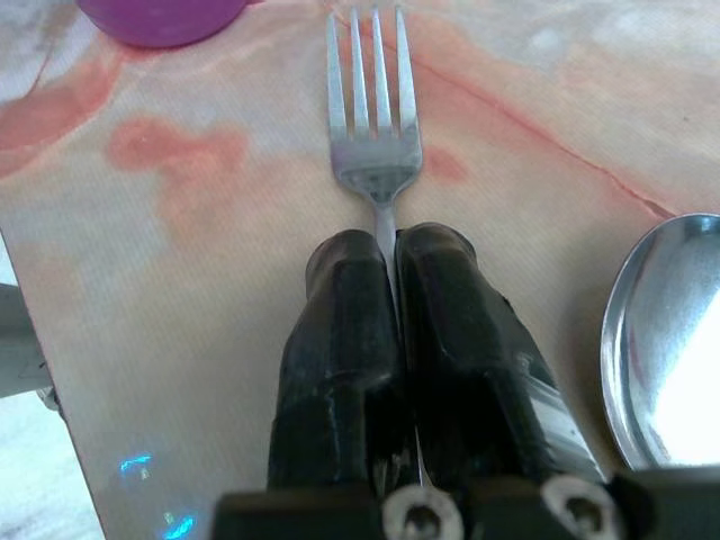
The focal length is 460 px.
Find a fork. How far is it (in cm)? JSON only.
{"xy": [376, 163], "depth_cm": 12.2}
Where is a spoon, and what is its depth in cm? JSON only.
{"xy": [660, 325], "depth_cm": 9.7}
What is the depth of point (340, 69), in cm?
13.8
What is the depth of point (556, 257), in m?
0.114
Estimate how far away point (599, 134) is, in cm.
12.1
